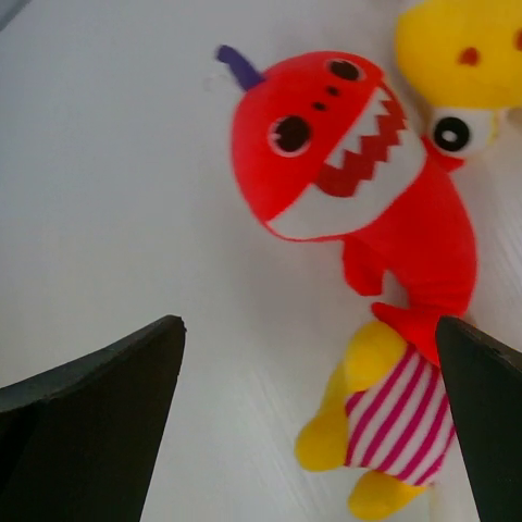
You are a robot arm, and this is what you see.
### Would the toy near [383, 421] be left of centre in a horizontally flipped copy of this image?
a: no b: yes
b

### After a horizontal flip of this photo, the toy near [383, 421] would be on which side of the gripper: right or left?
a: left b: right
a

